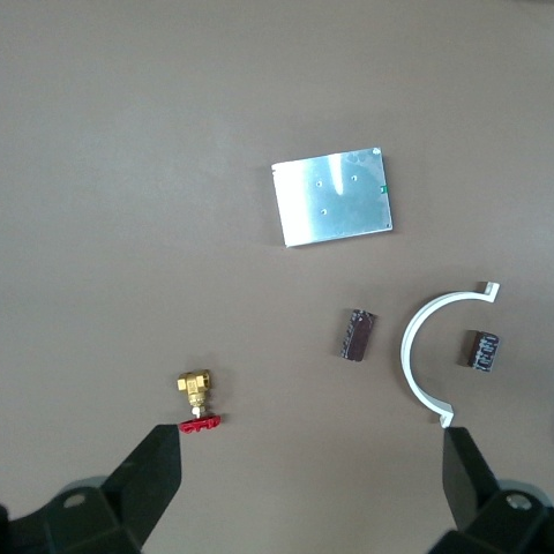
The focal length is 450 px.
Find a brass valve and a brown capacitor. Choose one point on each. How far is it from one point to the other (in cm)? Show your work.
Brass valve: pixel (197, 398), depth: about 57.2 cm
Brown capacitor: pixel (358, 334), depth: about 56.6 cm
Gap across the image: about 22.2 cm
Depth gap = 57.2 - 56.6 = 0.6 cm
Distance = sqrt(gap across the image^2 + depth gap^2) = sqrt(22.2^2 + 0.6^2) = 22.2 cm
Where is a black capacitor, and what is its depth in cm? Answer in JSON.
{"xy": [483, 350], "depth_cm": 56.6}
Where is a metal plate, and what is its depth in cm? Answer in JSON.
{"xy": [332, 195], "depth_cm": 53.1}
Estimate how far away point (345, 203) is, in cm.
53.3
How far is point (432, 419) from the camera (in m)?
0.60
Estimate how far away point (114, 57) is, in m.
0.55
